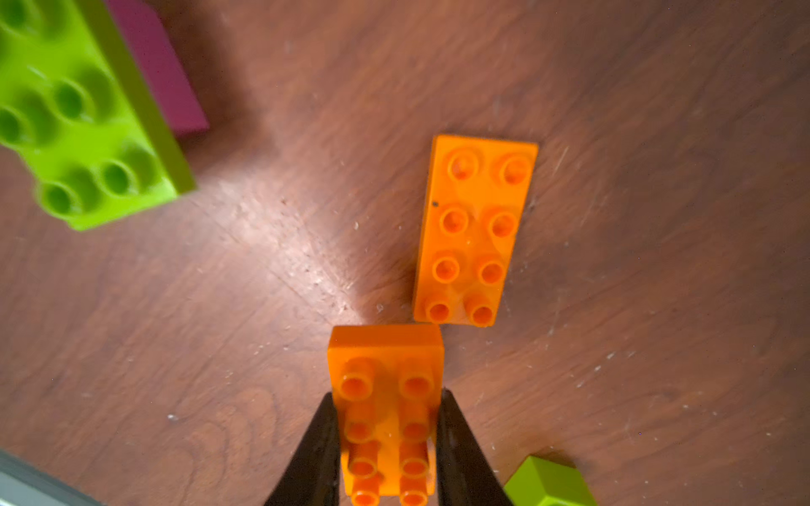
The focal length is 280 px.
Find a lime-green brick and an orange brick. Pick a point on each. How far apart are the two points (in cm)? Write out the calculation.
Lime-green brick: pixel (544, 483), depth ≈ 14.2 cm
Orange brick: pixel (479, 178), depth ≈ 8.8 cm
Offset across the image ≈ 13.9 cm
Depth offset = 14.2 − 8.8 = 5.4 cm
Total distance = √(offset across the image² + depth offset²) = √(13.9² + 5.4²) = 14.9 cm
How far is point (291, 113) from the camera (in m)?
0.089
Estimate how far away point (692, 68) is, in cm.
8.7
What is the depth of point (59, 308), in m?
0.114
